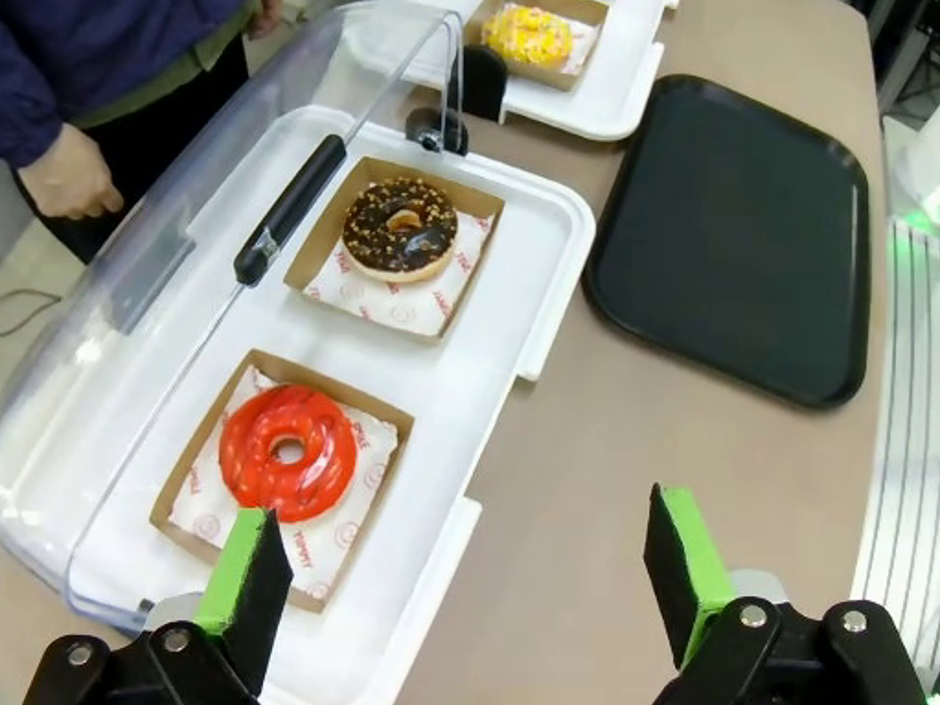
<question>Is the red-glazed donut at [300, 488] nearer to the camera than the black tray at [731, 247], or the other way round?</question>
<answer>the red-glazed donut</answer>
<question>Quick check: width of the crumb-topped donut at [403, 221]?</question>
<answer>8.9cm</answer>
